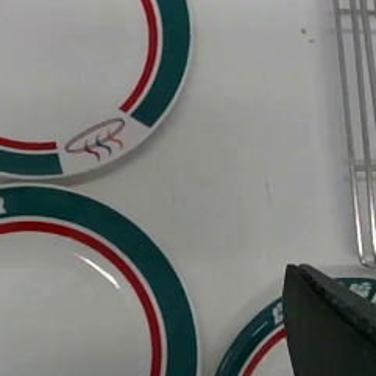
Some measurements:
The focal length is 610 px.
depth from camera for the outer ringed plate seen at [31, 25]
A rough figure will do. 39 centimeters
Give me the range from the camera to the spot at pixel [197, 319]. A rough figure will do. 38 centimeters
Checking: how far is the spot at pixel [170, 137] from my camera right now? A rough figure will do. 40 centimeters
